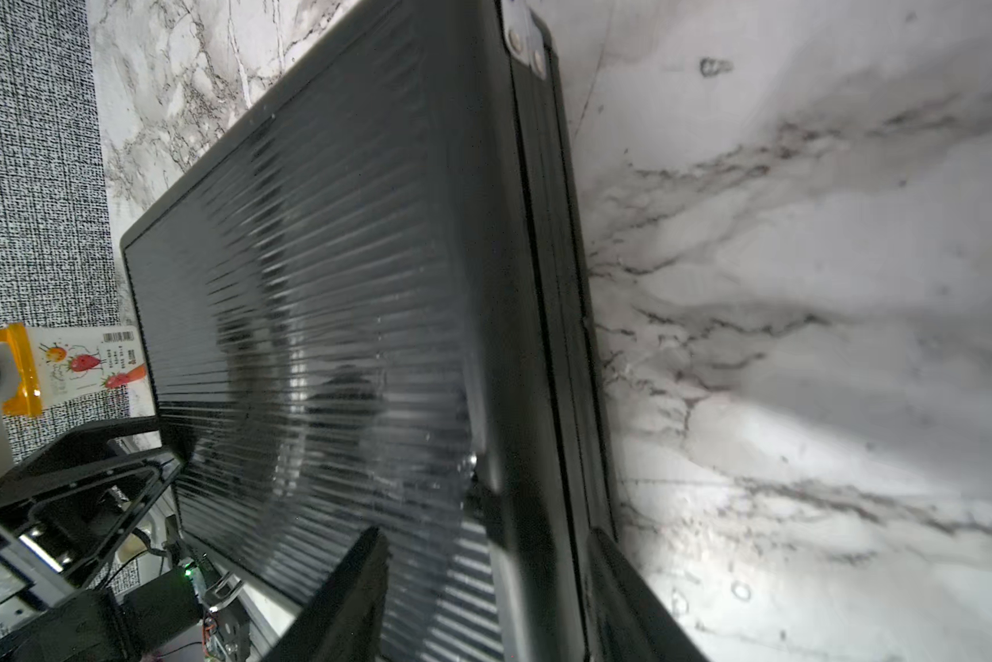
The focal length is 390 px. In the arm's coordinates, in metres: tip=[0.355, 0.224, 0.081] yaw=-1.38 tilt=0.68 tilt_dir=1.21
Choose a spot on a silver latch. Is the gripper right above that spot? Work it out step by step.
Silver latch: pixel (521, 32)
Where the gripper would land: (497, 554)
Gap right in the picture: about -0.007 m (measured parallel to the ground, though from here the point appears right of the landing spot)
Gap up in the picture: about 0.124 m
Picture right, in the arm's axes = (cos(yaw), sin(yaw)) = (cos(-1.38), sin(-1.38)) = (0.190, -0.982)
Picture up, in the arm's axes = (-sin(yaw), cos(yaw)) = (0.982, 0.190)
Move = gap right * picture right + gap up * picture up = -0.007 * (0.190, -0.982) + 0.124 * (0.982, 0.190) = (0.120, 0.030) m
New position = tip + move = (0.355, 0.224) + (0.120, 0.030) = (0.475, 0.254) m
Distance to move = sqrt(0.120^2 + 0.030^2) = 0.124 m
Lined up (within 0.02 m)? 0.124 >= 0.02, so no
